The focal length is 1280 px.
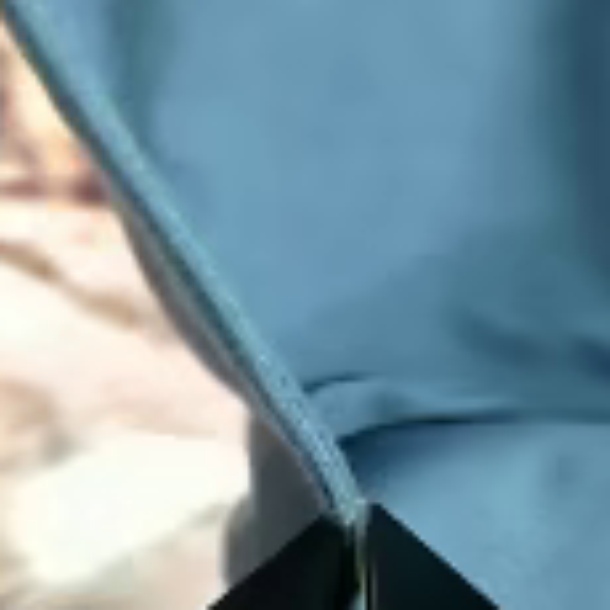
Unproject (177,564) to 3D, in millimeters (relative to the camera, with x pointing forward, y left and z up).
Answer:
(248, 25, -51)

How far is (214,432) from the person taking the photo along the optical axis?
23.8cm

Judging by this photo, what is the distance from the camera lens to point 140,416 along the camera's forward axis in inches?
8.91

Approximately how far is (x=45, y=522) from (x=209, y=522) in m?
0.036

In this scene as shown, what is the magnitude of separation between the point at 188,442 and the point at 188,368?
0.016m

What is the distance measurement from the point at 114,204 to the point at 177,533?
0.072 metres

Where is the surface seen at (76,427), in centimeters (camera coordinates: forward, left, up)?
(21.9, 3.9, -2.1)

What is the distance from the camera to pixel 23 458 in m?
0.216

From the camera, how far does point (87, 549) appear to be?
0.764 ft

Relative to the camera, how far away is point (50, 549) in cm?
22.8

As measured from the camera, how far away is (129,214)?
0.683ft

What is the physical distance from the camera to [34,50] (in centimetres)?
18.5

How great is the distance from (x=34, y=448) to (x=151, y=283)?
34 millimetres

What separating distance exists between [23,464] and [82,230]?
0.043 m

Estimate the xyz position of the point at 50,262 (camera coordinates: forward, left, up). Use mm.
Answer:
(203, 40, 7)

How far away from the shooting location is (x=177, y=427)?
0.232 m

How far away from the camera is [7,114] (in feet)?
0.616
